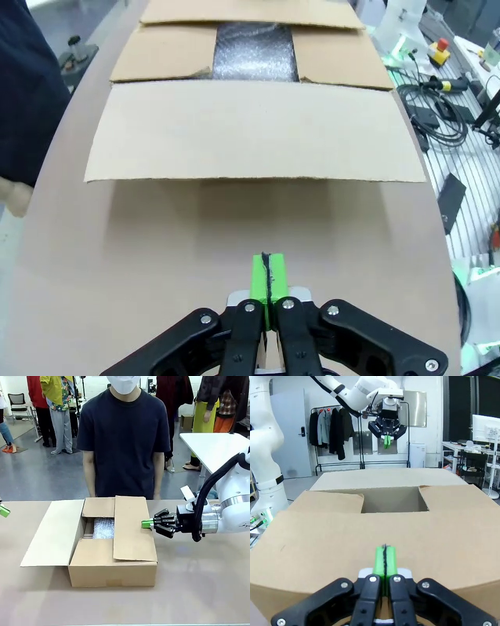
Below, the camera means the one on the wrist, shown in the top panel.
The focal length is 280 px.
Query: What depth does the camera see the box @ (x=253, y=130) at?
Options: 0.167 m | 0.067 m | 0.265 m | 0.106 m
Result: 0.265 m
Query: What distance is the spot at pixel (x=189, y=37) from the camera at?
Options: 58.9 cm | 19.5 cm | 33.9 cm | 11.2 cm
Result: 33.9 cm
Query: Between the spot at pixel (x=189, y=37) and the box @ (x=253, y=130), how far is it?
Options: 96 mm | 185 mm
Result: 185 mm
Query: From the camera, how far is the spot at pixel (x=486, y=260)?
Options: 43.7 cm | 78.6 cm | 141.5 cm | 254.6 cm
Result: 43.7 cm
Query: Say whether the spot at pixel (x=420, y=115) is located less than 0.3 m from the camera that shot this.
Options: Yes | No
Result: No
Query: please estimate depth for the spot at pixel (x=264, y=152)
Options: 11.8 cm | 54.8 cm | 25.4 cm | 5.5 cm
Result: 25.4 cm
